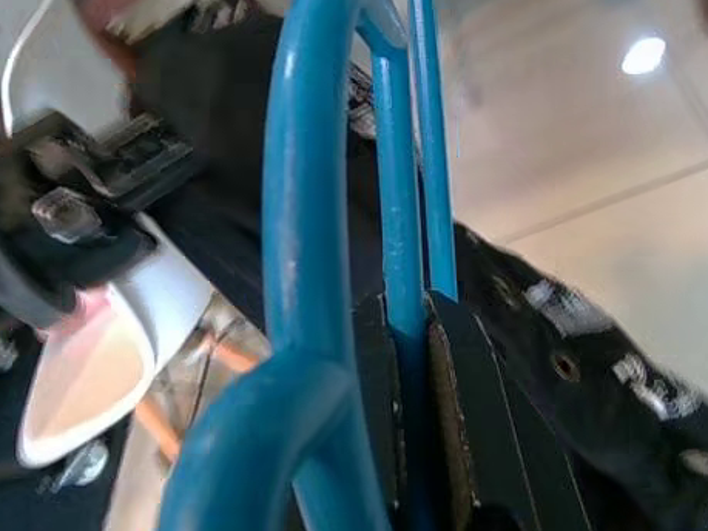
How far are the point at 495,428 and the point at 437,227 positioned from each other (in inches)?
2.06

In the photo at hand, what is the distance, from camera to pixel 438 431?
0.252ft

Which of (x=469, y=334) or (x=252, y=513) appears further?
(x=469, y=334)

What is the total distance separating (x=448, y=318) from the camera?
3.43 inches

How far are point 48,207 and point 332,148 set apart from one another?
14.1cm

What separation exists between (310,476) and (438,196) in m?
0.071

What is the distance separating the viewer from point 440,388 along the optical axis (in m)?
0.079

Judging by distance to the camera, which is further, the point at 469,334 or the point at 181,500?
the point at 469,334

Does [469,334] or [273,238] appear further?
[469,334]

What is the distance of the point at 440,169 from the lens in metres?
0.121

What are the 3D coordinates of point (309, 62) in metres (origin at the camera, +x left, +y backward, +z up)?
(0.005, -0.061, 0.020)

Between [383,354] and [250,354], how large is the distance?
1048mm

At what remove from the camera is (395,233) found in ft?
0.310

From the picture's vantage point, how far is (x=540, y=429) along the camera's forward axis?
0.073 m

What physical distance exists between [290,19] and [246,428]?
0.041 meters

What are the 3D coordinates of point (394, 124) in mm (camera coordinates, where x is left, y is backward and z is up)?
(-6, -96, 22)

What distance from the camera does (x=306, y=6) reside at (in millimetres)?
64

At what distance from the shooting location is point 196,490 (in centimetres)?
4.7

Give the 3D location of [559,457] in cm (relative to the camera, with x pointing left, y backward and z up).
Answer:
(-2.3, -7.1, -2.1)

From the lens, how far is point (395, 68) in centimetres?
9.4

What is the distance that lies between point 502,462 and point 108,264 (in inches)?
5.88
